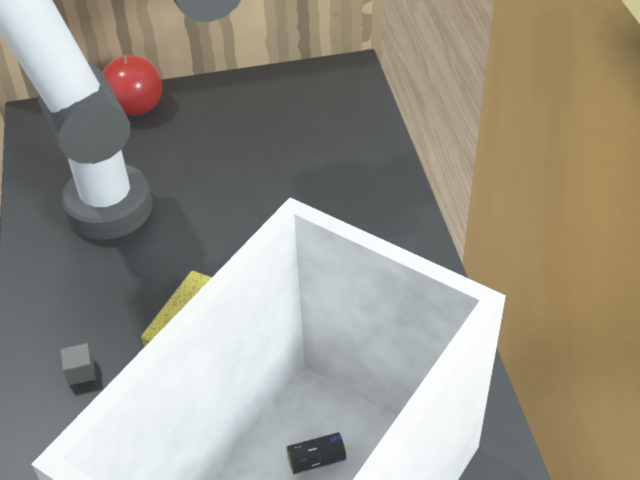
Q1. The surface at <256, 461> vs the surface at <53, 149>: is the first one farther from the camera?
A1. no

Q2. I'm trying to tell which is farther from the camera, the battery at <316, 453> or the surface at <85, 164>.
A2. the surface at <85, 164>

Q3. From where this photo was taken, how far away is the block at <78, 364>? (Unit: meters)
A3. about 0.923 m

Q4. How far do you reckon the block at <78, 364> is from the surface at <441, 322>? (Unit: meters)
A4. about 0.374 m

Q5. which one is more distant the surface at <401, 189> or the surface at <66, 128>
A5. the surface at <401, 189>

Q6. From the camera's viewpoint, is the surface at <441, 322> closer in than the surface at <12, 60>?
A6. yes

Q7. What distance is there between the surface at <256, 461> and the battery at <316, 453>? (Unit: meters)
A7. about 0.061 m

